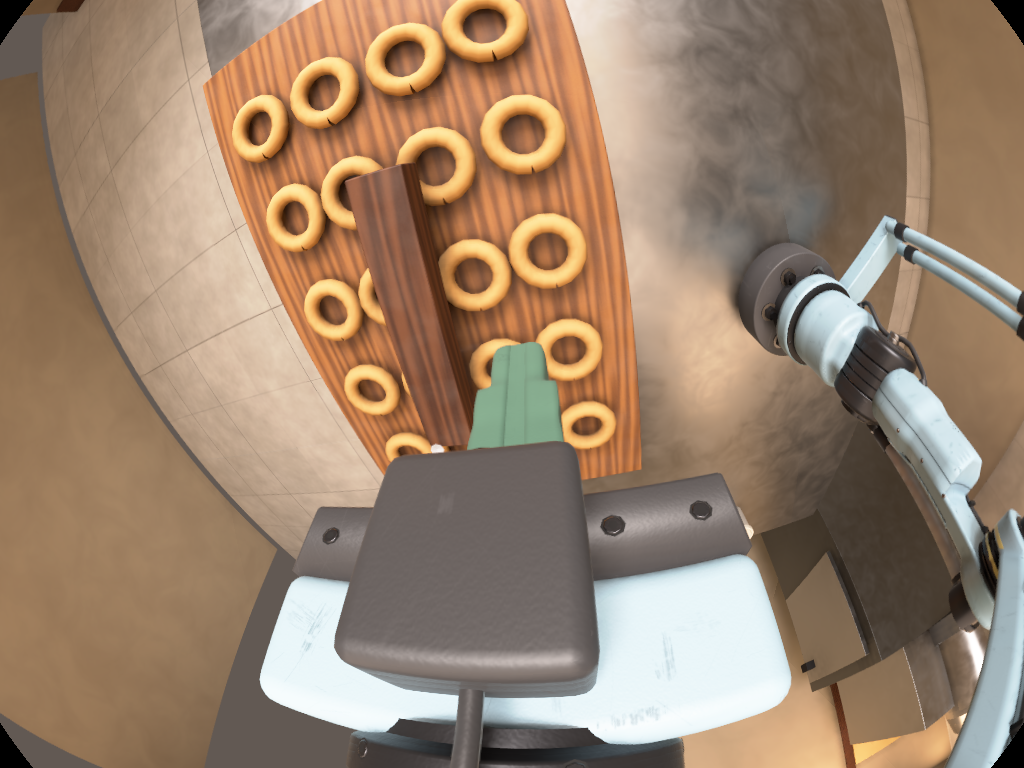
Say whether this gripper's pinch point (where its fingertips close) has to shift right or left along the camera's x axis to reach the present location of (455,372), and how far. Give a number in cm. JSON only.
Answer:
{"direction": "left", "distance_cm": 6.9}

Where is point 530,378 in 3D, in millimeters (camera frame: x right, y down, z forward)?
(6, -2, 127)

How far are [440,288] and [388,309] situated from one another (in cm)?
6.1

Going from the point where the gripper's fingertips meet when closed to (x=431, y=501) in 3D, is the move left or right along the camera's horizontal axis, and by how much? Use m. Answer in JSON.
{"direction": "left", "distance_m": 0.016}

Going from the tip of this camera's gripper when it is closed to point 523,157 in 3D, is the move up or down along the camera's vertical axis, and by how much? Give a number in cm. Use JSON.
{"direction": "up", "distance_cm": 22.0}

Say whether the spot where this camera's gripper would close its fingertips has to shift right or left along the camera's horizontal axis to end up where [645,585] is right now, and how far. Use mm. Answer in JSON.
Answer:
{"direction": "right", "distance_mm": 17}

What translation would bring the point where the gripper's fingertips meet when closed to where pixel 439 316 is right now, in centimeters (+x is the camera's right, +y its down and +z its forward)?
(-8.0, -6.5, 21.7)

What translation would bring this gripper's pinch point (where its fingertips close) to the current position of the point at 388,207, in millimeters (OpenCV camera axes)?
(-120, -159, 146)

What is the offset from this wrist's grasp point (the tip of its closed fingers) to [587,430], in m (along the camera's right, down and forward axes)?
(0.109, 0.075, 0.388)

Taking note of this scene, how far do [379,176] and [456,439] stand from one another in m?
0.322

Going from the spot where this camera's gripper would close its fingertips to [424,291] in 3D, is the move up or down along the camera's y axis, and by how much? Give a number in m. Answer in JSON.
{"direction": "up", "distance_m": 0.087}

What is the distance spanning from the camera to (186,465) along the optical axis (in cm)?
205.1

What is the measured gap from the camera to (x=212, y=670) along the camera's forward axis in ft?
5.121

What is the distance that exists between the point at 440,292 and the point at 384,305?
0.062 metres

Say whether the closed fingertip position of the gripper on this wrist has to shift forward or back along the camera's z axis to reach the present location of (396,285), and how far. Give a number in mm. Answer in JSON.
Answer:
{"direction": "forward", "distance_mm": 192}

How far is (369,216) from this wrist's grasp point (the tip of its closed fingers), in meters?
0.257

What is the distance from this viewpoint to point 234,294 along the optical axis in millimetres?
1347

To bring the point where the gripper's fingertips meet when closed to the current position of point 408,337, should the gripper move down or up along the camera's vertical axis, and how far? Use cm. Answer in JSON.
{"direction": "up", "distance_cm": 4.5}

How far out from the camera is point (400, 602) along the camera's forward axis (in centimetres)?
3.7

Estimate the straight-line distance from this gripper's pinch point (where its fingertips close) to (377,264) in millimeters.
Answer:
253
